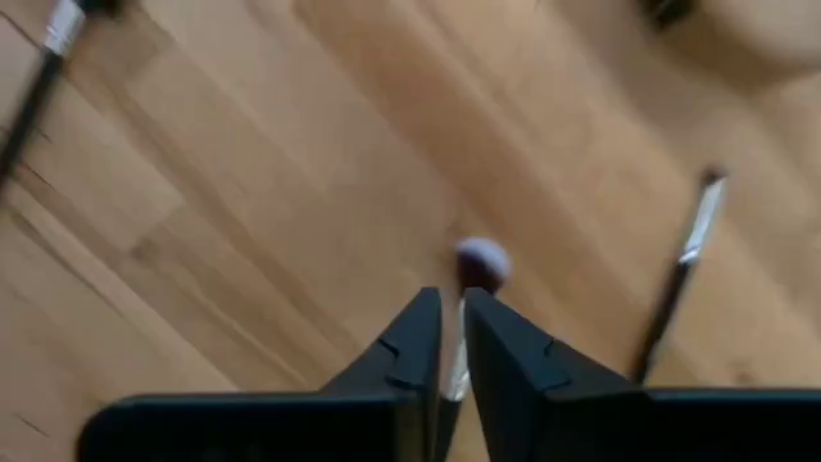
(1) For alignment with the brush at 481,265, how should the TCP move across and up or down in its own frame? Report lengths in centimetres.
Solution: 1.9 right and 2.6 down
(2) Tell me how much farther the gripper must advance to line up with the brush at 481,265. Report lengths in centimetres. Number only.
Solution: 7.9
